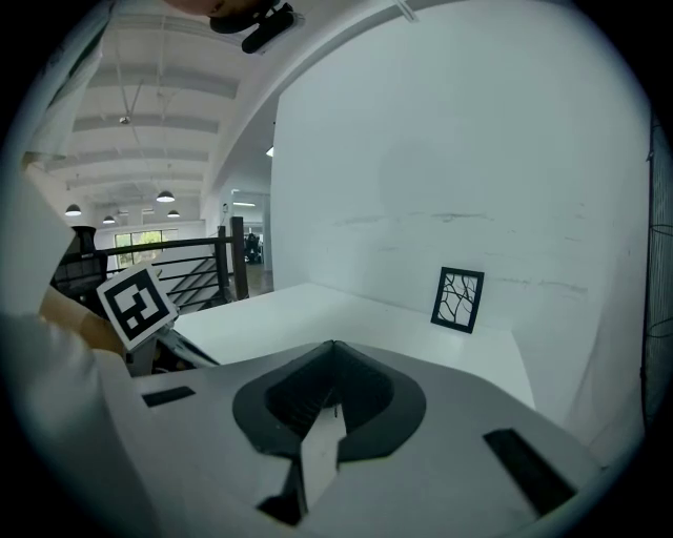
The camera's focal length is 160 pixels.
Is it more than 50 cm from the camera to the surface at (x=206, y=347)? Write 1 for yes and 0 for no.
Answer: 0
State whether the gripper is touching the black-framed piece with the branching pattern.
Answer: No, not touching it
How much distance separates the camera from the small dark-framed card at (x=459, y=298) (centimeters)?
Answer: 34.1 cm
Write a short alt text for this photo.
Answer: A fisheye view over a gripper shows a white tabletop with a small black-framed piece against a white wall, and a railing and hanging lamps beyond.
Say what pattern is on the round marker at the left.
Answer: The marker at the left is square, not round, and it has a blocky black-and-white pattern.
